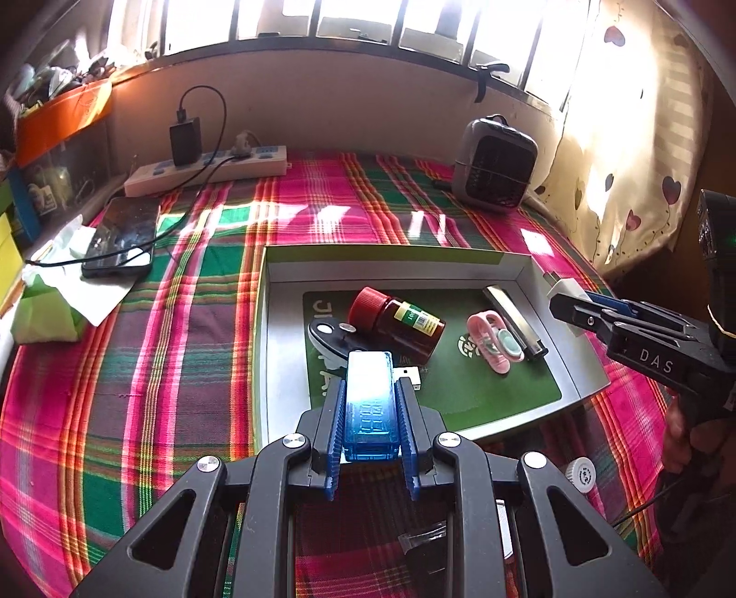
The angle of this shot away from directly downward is 45°.
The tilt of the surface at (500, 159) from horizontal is 83°.
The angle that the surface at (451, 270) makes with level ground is 80°.
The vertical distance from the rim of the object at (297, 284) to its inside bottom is 0.03 m.
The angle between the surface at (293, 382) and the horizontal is 1°.
